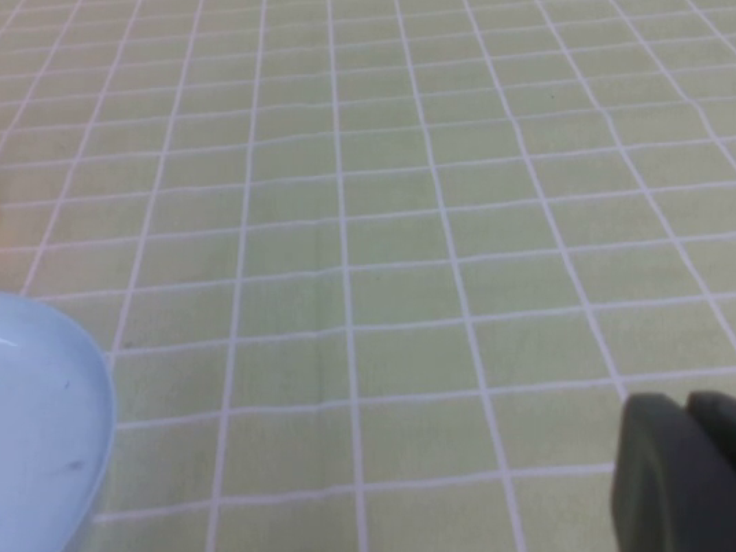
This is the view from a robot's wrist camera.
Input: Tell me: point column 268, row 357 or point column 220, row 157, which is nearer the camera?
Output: Point column 268, row 357, it seems.
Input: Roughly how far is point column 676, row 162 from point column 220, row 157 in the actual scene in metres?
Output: It's about 0.246 m.
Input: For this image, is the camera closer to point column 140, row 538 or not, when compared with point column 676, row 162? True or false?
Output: true
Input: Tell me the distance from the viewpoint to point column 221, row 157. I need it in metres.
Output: Close to 0.471 m.
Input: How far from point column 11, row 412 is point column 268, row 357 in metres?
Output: approx 0.100 m
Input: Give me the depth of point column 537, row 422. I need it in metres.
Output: That's 0.310 m.
